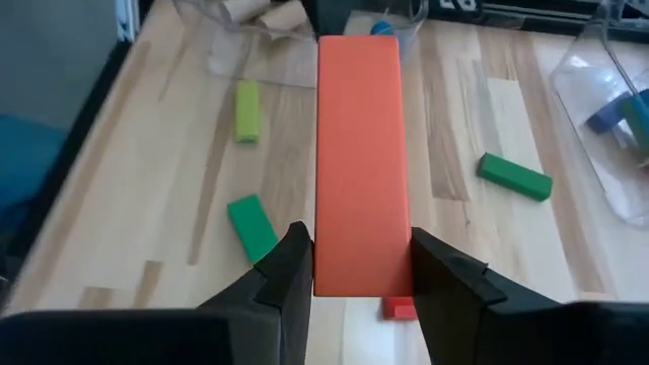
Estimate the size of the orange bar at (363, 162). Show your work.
Real size ~ 8.7 cm
Edges: (363, 35), (363, 296)
Size in the image = 296 - 35 = 261 px
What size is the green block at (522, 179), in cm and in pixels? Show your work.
Real size ~ 7.8 cm
Edges: (479, 163), (550, 191)
Size in the image = sqrt((550 - 479)**2 + (191 - 163)**2) = 76 px
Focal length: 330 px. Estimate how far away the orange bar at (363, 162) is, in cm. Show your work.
Distance from the camera = focal length * real size / size in the image = 330 * 8.7 / 261 = 11.0 cm
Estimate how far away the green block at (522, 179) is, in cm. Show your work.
Distance from the camera = focal length * real size / size in the image = 330 * 7.8 / 76 = 33.9 cm
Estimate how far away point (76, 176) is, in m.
0.32
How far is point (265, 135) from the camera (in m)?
0.36
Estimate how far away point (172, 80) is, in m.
0.38
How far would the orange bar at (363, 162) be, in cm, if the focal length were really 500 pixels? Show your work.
Distance from the camera = focal length * real size / size in the image = 500 * 8.7 / 261 = 16.7 cm
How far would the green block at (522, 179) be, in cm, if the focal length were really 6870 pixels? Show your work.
Distance from the camera = focal length * real size / size in the image = 6870 * 7.8 / 76 = 705.1 cm
